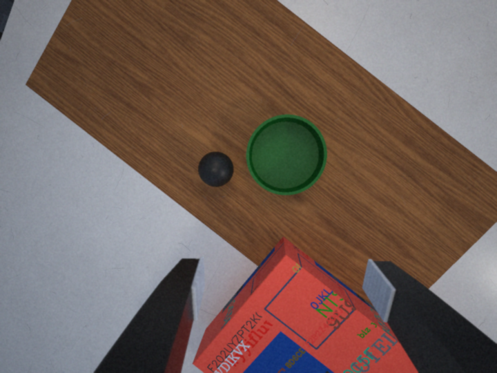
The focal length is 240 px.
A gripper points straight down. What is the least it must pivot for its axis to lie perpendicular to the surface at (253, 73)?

Roughly 0 deg.

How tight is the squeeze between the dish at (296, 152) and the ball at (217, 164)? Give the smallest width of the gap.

Roughly 1.7 centimeters.

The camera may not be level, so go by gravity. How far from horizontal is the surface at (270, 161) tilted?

Roughly 0 deg.

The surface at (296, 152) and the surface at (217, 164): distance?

Roughly 9.2 centimeters.

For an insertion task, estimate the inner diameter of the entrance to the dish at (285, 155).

Roughly 7.8 centimeters.

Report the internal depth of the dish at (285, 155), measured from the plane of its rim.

Roughly 2.5 centimeters.

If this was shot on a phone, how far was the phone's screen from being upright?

Roughly 81 deg.

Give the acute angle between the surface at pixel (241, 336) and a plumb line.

Roughly 90 deg.

